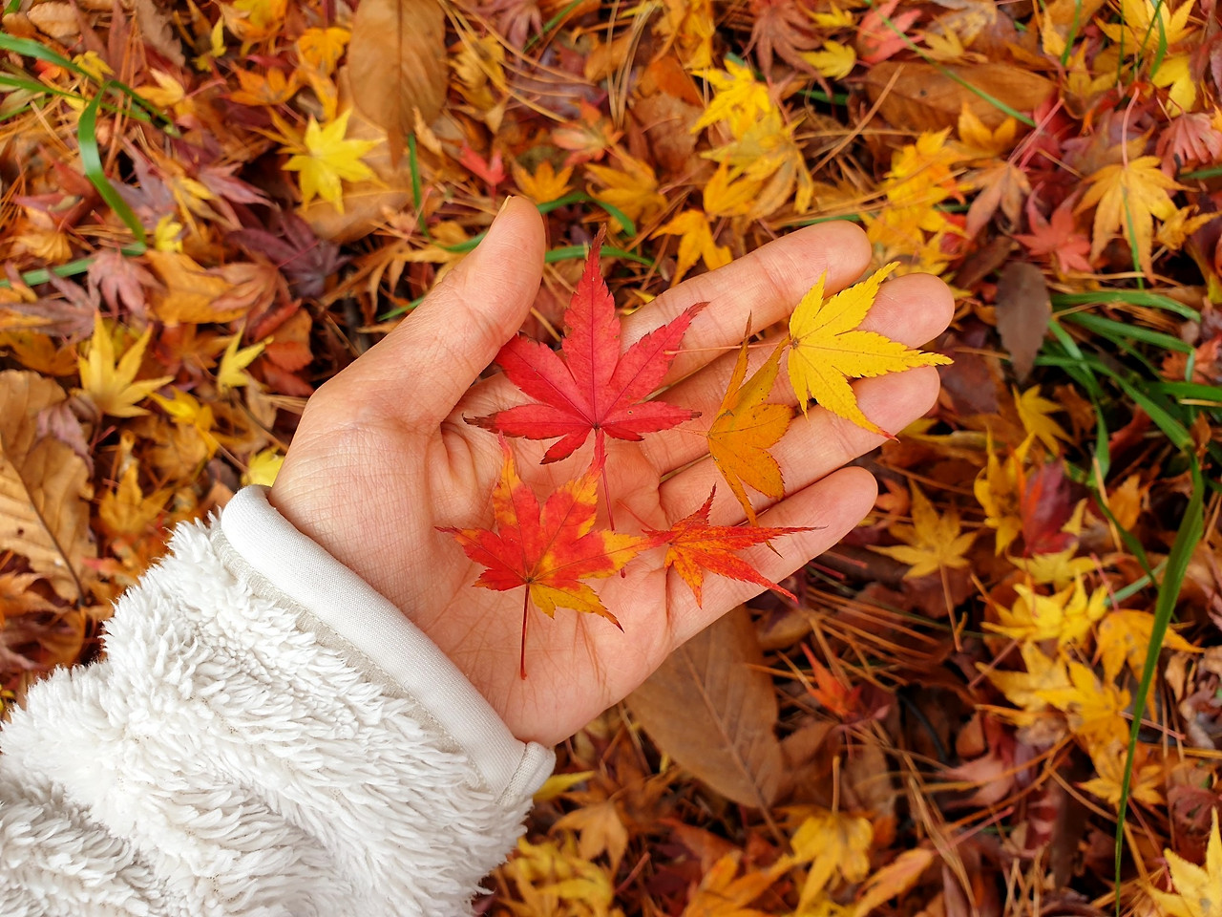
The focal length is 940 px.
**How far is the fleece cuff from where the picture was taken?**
238 mm

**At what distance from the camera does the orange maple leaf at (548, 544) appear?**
236 mm

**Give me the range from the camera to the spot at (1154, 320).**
321 mm

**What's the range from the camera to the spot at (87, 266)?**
343 mm

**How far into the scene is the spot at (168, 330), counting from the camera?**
344 mm

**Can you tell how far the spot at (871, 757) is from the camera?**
327 mm

